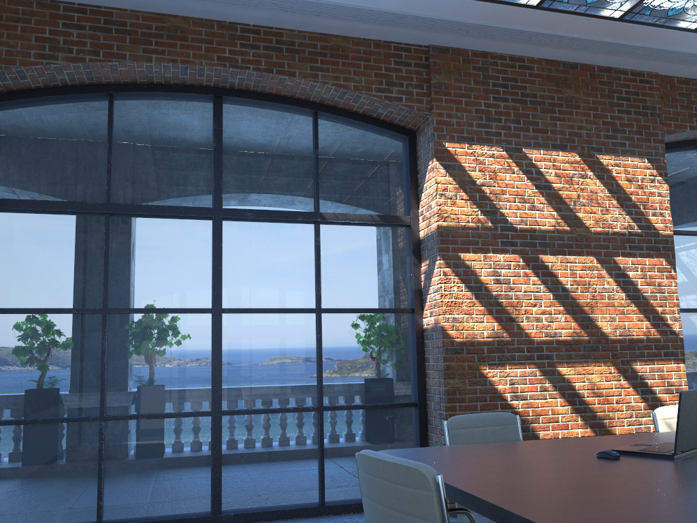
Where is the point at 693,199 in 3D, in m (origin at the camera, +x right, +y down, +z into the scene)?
(3.69, -0.92, 6.46)

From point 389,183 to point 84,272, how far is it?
2724 millimetres

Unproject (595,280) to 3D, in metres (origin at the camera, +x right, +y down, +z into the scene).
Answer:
(2.23, -0.04, 5.44)

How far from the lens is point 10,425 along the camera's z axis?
4.50 meters

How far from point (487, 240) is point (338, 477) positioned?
2383mm

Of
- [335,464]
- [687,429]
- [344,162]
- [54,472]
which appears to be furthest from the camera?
[344,162]

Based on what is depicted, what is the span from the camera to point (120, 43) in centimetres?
463

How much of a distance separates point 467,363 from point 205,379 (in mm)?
2160

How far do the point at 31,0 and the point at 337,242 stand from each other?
2981 mm

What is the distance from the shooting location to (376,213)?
18.0 feet

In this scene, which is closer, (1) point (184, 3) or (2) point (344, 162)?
(1) point (184, 3)

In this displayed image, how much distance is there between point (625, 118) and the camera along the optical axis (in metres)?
5.77

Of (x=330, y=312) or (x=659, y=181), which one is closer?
(x=330, y=312)

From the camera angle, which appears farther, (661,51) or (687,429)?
(661,51)

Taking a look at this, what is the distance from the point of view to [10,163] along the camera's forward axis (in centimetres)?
474

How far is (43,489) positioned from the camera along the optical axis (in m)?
4.51

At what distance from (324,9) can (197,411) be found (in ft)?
11.0

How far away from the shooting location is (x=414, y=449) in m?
2.95

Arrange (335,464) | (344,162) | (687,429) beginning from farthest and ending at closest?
(344,162)
(335,464)
(687,429)

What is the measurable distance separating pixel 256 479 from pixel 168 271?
1.84 m

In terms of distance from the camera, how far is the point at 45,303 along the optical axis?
15.3ft

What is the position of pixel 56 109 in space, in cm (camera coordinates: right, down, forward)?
(-236, -142, 488)

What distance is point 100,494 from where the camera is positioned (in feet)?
15.0
